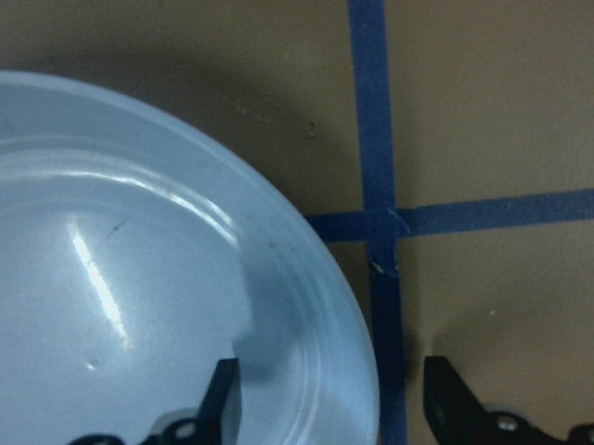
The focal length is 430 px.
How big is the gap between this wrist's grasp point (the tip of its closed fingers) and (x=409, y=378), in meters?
0.03

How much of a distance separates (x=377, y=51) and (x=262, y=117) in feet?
0.12

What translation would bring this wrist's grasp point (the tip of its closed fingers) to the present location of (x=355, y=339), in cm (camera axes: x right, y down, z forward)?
(0.5, -2.4, -3.5)

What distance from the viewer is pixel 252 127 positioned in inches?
5.04

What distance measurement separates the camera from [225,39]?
4.78 inches

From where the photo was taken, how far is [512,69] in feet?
0.40

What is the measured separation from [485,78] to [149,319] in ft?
0.42

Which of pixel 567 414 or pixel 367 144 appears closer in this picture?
pixel 367 144

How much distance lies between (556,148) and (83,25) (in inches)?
5.57

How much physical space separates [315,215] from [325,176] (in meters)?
0.01

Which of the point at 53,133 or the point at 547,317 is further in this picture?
the point at 547,317

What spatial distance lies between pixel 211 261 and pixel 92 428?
0.09 metres

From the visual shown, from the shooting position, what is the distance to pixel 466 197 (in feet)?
0.43

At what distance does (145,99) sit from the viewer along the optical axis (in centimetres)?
12.7

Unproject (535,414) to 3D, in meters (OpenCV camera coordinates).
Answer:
(0.085, 0.068, 0.154)

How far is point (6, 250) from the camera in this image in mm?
141

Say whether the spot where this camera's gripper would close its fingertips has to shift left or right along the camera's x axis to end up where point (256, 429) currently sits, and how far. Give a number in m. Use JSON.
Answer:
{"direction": "left", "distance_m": 0.027}

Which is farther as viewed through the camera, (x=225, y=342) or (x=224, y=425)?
(x=225, y=342)

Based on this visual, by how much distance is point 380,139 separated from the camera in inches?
5.02

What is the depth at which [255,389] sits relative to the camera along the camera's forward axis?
15.2 cm

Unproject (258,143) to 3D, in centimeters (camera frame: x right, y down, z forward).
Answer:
(-1.2, -2.4, 12.9)

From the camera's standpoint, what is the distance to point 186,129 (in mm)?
110

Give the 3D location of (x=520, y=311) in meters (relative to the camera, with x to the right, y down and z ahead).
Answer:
(0.073, 0.029, 0.142)

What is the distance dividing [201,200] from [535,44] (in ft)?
0.34
